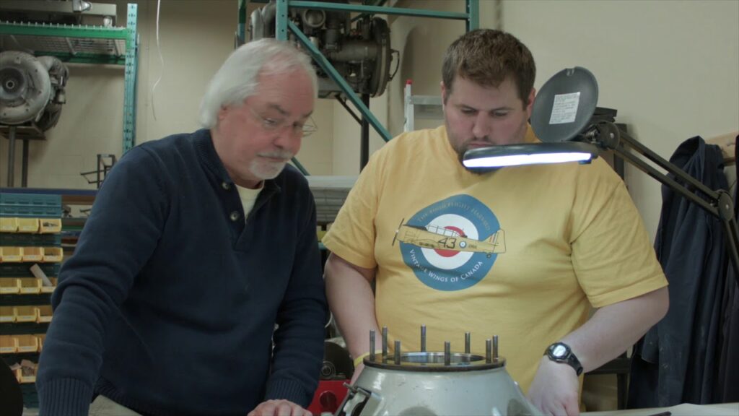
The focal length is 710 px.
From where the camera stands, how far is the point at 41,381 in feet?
2.98

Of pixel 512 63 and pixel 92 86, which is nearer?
pixel 512 63

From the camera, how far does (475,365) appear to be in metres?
0.78

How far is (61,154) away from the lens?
5891 mm

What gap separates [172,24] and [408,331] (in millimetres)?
5405

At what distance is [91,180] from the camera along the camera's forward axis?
5852mm

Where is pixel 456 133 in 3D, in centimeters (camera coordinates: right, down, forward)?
(16, -14, 132)

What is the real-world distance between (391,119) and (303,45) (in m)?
1.36

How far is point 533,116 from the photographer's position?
108cm

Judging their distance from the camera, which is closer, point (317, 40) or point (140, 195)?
point (140, 195)

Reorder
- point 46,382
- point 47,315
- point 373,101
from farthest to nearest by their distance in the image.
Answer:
point 373,101 → point 47,315 → point 46,382

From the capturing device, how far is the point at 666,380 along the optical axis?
5.73ft

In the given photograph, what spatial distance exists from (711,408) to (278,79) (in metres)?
0.90

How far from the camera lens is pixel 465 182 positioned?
135 centimetres

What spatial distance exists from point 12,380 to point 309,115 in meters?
0.78

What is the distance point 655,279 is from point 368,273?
1.76 ft

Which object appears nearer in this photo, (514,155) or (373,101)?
(514,155)

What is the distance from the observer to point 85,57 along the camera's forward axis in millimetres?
5746

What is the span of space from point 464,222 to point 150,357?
0.59 m

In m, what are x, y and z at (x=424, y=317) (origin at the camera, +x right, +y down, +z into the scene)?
(0.10, 0.20, 1.28)

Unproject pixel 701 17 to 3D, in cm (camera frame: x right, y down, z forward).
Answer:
(89, -51, 189)

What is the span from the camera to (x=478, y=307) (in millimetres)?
1250

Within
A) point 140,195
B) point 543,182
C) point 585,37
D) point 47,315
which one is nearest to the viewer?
point 140,195
